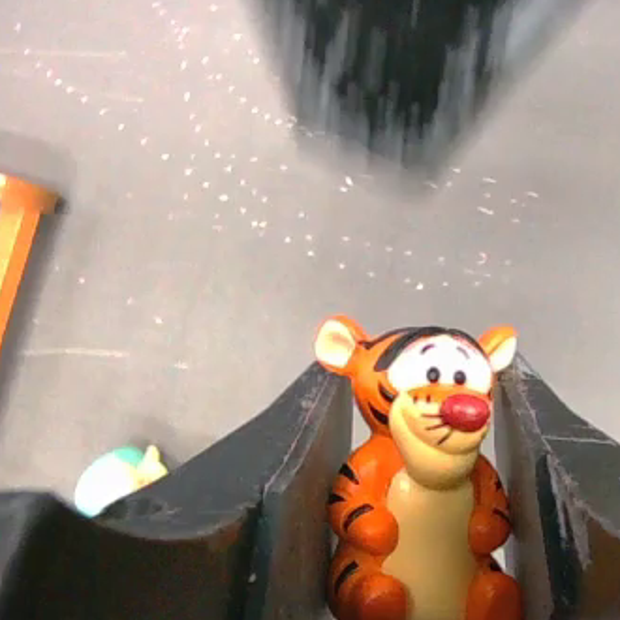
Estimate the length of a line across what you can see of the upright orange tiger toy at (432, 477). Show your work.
Physical size: about 2.6 cm
Opposite edges: (334, 480), (498, 476)
Apparent size = sqrt((498 - 334)^2 + (480 - 476)^2) = 164 px
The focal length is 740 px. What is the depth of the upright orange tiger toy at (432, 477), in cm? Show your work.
Distance from the camera = focal length * physical size / apparent size = 740 * 2.6 / 164 = 11.7 cm
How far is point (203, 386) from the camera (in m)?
0.326
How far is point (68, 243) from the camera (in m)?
0.354
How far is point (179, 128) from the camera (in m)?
0.347
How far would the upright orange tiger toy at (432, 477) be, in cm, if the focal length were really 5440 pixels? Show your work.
Distance from the camera = focal length * physical size / apparent size = 5440 * 2.6 / 164 = 86.2 cm
